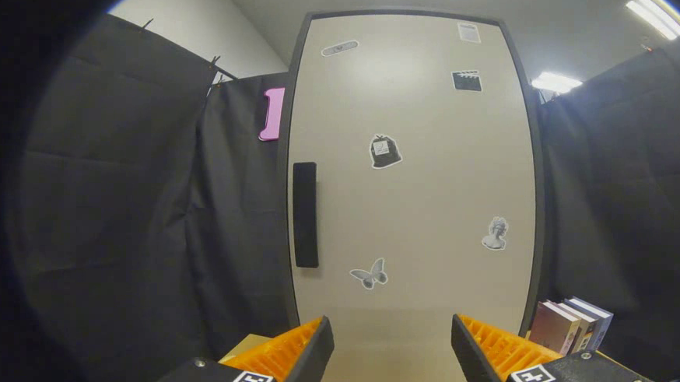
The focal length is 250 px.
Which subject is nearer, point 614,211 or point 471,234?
point 471,234

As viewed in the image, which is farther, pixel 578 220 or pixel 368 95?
pixel 578 220

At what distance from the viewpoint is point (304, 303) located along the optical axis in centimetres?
33.1

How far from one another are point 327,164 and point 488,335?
28.6cm

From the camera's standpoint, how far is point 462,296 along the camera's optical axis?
0.965 ft

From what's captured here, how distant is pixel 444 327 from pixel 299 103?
431 millimetres

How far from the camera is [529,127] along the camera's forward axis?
0.29m

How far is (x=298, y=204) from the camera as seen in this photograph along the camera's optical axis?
315 mm

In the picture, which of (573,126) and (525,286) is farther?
(573,126)

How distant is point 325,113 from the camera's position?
340 mm

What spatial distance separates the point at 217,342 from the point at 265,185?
899 mm

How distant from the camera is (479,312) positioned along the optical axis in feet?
0.94

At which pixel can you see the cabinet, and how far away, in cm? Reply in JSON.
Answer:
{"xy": [418, 194], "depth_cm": 31.2}

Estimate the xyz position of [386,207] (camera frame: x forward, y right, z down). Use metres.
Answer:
(0.318, 0.058, 0.024)

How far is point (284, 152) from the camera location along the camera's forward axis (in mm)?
344

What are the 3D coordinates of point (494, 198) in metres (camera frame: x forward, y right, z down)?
(0.293, 0.202, 0.008)

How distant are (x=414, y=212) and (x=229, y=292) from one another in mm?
1052

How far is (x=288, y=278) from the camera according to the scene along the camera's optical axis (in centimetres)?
33.6
